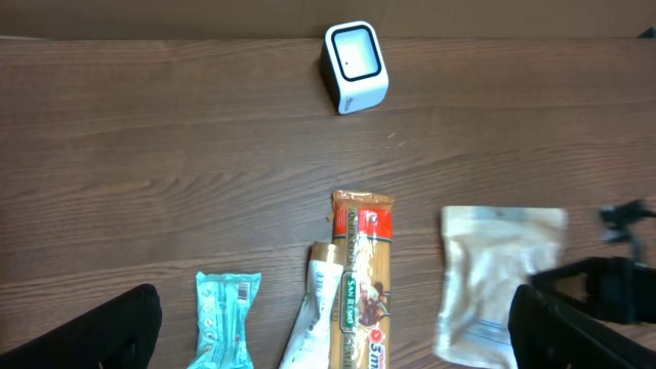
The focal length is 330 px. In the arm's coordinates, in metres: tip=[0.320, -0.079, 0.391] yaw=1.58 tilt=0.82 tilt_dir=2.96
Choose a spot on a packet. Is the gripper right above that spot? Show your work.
Packet: at (227, 291)
Going straight down, the gripper lands at: (271, 303)
Offset right in the image ≈ -0.060 m
Offset up in the image ≈ 0.014 m
Image right, in the arm's axes = (cos(yaw), sin(yaw)) = (cos(1.58), sin(1.58)) = (-0.009, 1.000)
Image up, in the arm's axes = (-sin(yaw), cos(yaw)) = (-1.000, -0.009)
Move = offset right × image right + offset up × image up = -0.060 × (-0.009, 1.000) + 0.014 × (-1.000, -0.009) = (-0.013, -0.060) m
New position = tip + move = (0.320, -0.079) + (-0.013, -0.060) = (0.307, -0.139) m
Distance to move = √((-0.013)² + (-0.060)²) = 0.061 m
Lined up (within 0.02 m)? 0.061 ≥ 0.02, so no
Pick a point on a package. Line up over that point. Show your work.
Package: at (363, 208)
Going straight down, the gripper lands at: (271, 303)
Offset right in the image ≈ 0.127 m
Offset up in the image ≈ 0.137 m
Image right, in the arm's axes = (cos(yaw), sin(yaw)) = (cos(1.58), sin(1.58)) = (-0.009, 1.000)
Image up, in the arm's axes = (-sin(yaw), cos(yaw)) = (-1.000, -0.009)
Move = offset right × image right + offset up × image up = 0.127 × (-0.009, 1.000) + 0.137 × (-1.000, -0.009) = (-0.138, 0.126) m
New position = tip + move = (0.320, -0.079) + (-0.138, 0.126) = (0.182, 0.047) m
Distance to move = √((-0.138)² + 0.126²) = 0.187 m
Lined up before moving (within 0.02 m)? 0.187 ≥ 0.02, so no
